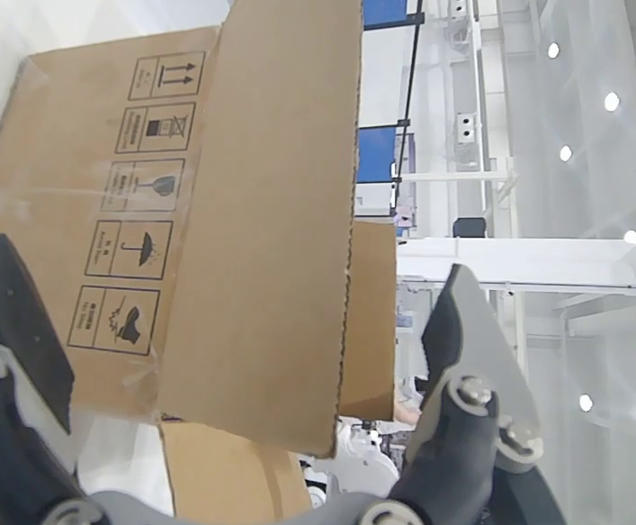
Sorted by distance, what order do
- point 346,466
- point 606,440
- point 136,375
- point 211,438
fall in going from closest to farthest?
point 136,375 < point 211,438 < point 346,466 < point 606,440

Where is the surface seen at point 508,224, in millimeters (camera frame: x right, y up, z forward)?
(2522, 514, 6296)

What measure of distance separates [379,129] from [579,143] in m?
2.855

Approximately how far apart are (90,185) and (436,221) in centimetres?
652.4

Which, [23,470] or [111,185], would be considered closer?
[23,470]

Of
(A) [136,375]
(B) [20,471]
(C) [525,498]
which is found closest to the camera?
(B) [20,471]

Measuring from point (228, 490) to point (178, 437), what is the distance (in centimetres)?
6.4

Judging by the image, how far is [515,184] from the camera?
20.447 feet

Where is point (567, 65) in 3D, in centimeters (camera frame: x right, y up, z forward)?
(310.4, 247.7, 580.8)

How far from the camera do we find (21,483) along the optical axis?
61 mm

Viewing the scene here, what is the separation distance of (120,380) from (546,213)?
22.301 feet

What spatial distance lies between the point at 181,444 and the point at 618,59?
6.163 metres

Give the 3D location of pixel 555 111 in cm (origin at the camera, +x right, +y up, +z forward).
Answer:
(300.3, 193.7, 595.7)

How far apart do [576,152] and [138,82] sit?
6.363 meters

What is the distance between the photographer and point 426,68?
6.427 m

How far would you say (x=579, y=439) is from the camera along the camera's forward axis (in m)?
5.675

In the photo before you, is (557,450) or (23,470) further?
(557,450)

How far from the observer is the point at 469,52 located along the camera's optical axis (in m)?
6.359

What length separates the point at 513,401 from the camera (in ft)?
0.310

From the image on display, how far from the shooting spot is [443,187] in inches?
254.62

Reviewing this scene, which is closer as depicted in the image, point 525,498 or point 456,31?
point 525,498

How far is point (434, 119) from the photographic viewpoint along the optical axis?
6.414 meters

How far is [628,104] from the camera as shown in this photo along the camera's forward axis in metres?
4.873
